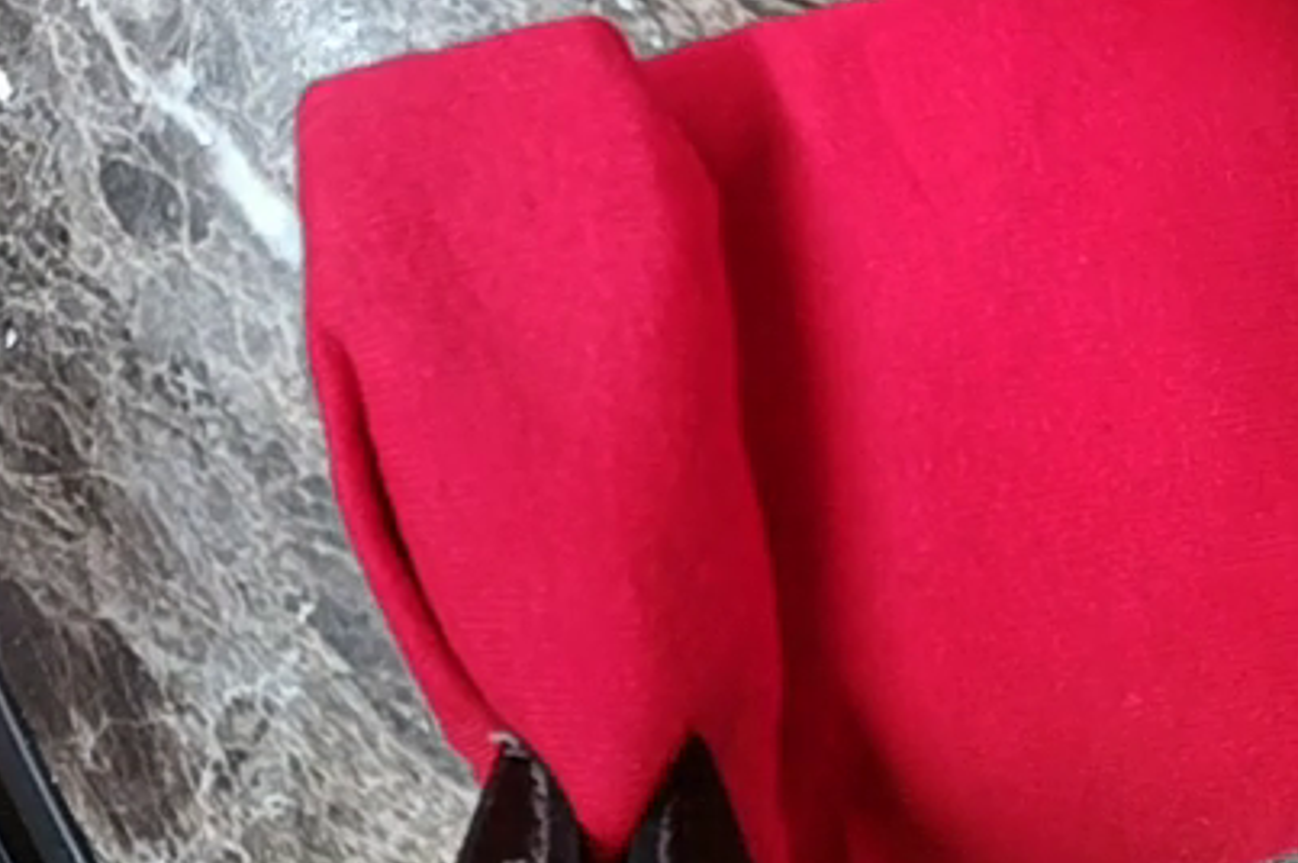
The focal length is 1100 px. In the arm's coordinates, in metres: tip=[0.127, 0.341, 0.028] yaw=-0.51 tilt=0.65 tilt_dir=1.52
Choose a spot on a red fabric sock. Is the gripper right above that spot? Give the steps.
Red fabric sock: pixel (1048, 410)
Spot straight below the gripper: (672, 716)
Gap right in the image: about 0.033 m
Gap up in the image: about 0.029 m
Image right, in the arm's axes = (cos(yaw), sin(yaw)) = (cos(-0.51), sin(-0.51)) = (0.873, -0.488)
Image up, in the arm's axes = (-sin(yaw), cos(yaw)) = (0.488, 0.873)
Move = gap right * image right + gap up * image up = 0.033 * (0.873, -0.488) + 0.029 * (0.488, 0.873) = (0.043, 0.009) m
Target = tip + move = (0.127, 0.341) + (0.043, 0.009) = (0.170, 0.350) m
Length of the move = sqrt(0.043^2 + 0.009^2) = 0.044 m
Lined up (within 0.02 m)? 0.044 >= 0.02, so no
